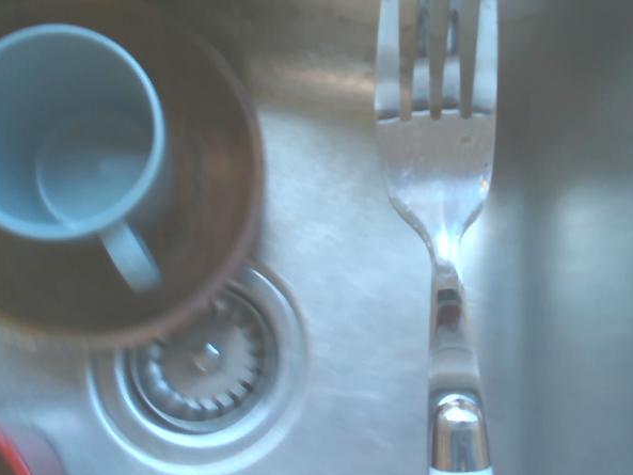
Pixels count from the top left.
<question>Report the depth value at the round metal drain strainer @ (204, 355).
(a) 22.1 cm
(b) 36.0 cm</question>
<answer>b</answer>
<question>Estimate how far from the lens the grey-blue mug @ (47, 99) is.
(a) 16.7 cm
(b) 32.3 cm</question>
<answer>b</answer>
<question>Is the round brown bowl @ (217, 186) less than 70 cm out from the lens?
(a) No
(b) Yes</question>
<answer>b</answer>
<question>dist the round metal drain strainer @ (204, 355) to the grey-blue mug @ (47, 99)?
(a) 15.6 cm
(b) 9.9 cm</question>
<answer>a</answer>
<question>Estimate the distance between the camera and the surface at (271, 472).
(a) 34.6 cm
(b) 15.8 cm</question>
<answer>a</answer>
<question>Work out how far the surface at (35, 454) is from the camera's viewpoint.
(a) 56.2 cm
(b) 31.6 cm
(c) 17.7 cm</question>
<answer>b</answer>
